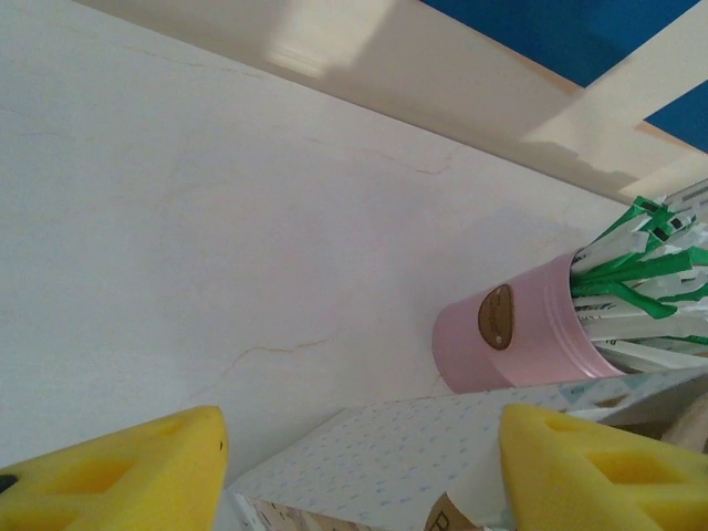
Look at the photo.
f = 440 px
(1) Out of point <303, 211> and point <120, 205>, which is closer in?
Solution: point <120, 205>
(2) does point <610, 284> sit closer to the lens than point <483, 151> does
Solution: Yes.
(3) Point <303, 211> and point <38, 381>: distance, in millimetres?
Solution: 239
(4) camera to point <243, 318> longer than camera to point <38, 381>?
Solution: Yes.
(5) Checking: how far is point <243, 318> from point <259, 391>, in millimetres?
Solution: 58
